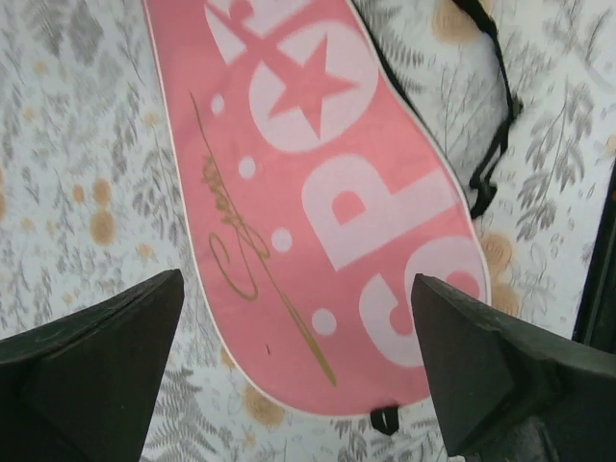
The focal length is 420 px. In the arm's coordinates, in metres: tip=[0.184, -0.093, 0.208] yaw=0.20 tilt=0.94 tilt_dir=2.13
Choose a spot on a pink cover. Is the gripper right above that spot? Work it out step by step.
Pink cover: pixel (323, 196)
Spot straight below the gripper: (395, 258)
Error right in the image ≈ -0.053 m
Error up in the image ≈ 0.044 m
Image right, in the arm's axes = (cos(yaw), sin(yaw)) = (cos(0.20), sin(0.20)) = (0.980, 0.199)
Image up, in the arm's axes = (-sin(yaw), cos(yaw)) = (-0.199, 0.980)
Move = error right · image right + error up · image up = -0.053 · (0.980, 0.199) + 0.044 · (-0.199, 0.980) = (-0.061, 0.033) m
New position = tip + move = (0.184, -0.093) + (-0.061, 0.033) = (0.123, -0.060) m
Distance to move = √((-0.061)² + 0.033²) = 0.069 m
Lined up (within 0.02 m)? 0.069 ≥ 0.02, so no
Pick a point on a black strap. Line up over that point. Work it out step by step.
Black strap: pixel (481, 185)
Spot straight below the gripper: (395, 258)
Error right in the image ≈ 0.056 m
Error up in the image ≈ 0.053 m
Image right, in the arm's axes = (cos(yaw), sin(yaw)) = (cos(0.20), sin(0.20)) = (0.980, 0.199)
Image up, in the arm's axes = (-sin(yaw), cos(yaw)) = (-0.199, 0.980)
Move = error right · image right + error up · image up = 0.056 · (0.980, 0.199) + 0.053 · (-0.199, 0.980) = (0.044, 0.063) m
New position = tip + move = (0.184, -0.093) + (0.044, 0.063) = (0.228, -0.030) m
Distance to move = √(0.044² + 0.063²) = 0.077 m
Lined up before the move (within 0.02 m)? 0.077 ≥ 0.02, so no
